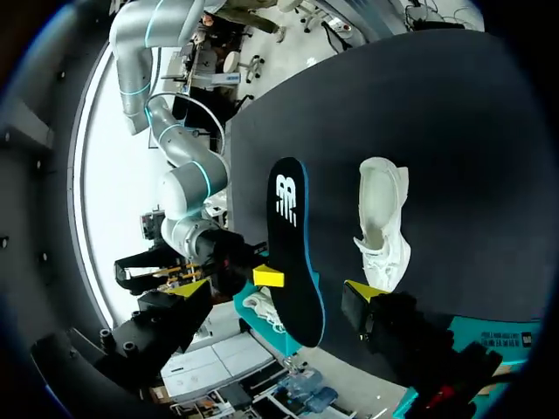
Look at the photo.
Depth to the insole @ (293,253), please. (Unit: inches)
8.2 in or so.
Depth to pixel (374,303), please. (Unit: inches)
2.6 in or so.
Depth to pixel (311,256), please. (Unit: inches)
21.9 in or so.
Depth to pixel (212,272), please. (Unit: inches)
10.0 in or so.
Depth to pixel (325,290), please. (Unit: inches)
20.6 in or so.
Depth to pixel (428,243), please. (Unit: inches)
11.2 in or so.
